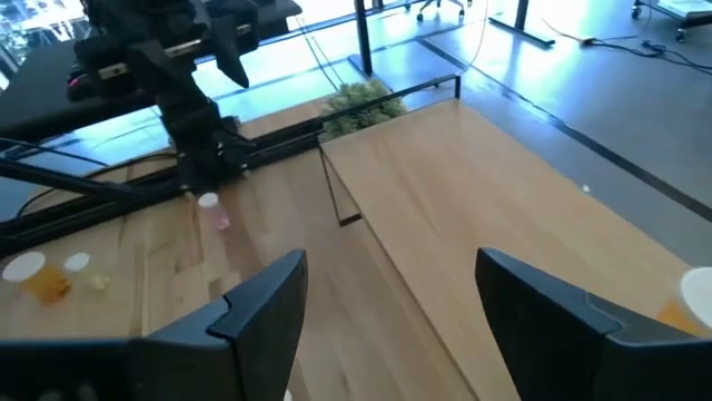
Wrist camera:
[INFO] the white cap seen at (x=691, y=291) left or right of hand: Right
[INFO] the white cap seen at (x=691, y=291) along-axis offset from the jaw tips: 6.4 cm
